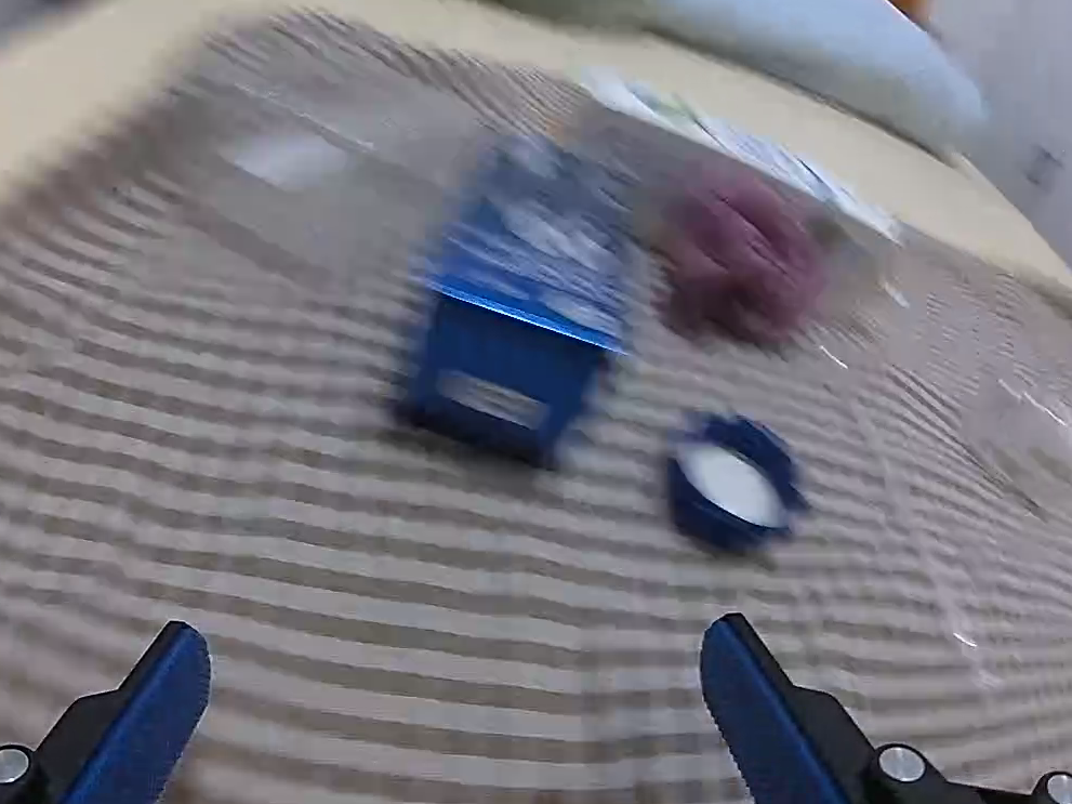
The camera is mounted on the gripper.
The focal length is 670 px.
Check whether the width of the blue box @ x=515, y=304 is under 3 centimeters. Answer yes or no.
no
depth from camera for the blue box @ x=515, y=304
18.0 centimeters
